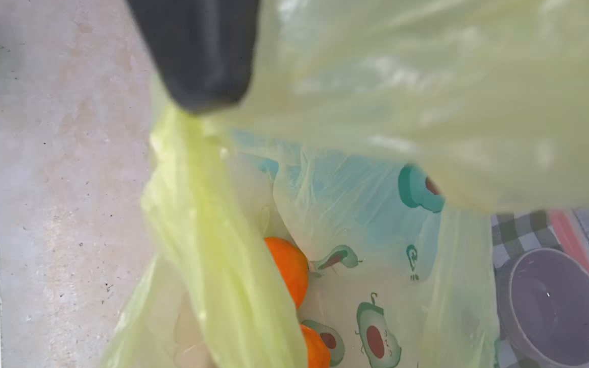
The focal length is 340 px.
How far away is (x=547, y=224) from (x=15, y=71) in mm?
688

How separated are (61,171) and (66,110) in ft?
0.238

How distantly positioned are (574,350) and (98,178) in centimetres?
54.1

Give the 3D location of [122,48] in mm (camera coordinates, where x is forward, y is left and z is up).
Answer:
(445, 223, 163)

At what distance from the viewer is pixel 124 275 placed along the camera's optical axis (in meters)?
0.358

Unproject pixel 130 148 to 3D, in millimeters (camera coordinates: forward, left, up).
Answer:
(402, 192, 38)

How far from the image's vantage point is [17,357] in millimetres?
321

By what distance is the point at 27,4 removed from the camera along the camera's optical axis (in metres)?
0.442

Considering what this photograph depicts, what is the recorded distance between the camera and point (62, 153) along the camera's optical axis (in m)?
0.388

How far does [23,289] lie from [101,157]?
14.4cm

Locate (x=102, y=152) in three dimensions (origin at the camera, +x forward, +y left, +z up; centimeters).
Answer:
(39.6, 22.2, 3.4)

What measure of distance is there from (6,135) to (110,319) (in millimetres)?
229

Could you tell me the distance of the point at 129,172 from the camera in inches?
15.48

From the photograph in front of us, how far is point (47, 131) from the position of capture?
39.4 centimetres

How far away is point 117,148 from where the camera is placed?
0.400m

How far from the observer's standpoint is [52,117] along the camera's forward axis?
15.75 inches

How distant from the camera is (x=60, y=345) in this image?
0.329 meters
